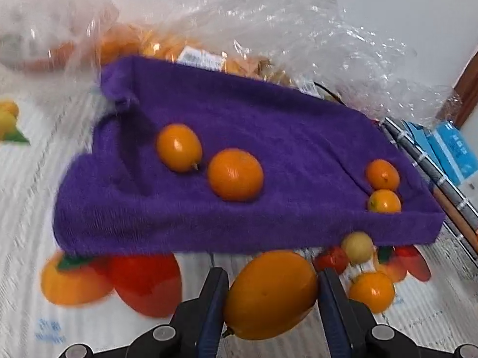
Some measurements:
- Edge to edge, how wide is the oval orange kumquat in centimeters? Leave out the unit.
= 4.0
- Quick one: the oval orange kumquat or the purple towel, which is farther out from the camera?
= purple towel
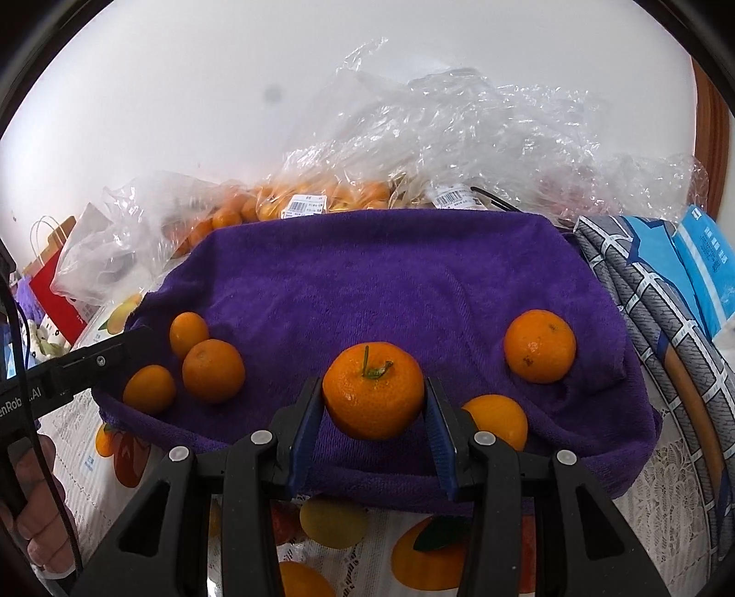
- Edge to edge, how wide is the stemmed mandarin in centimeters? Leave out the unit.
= 4.0
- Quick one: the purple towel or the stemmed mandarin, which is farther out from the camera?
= purple towel
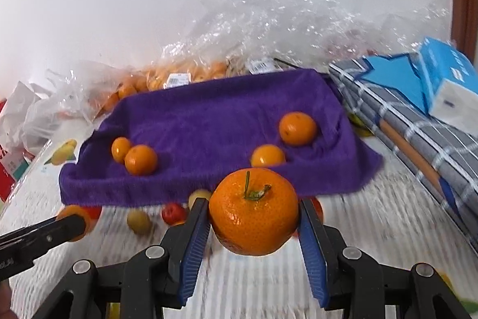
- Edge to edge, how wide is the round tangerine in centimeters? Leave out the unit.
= 4.0
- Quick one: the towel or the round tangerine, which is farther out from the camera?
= towel
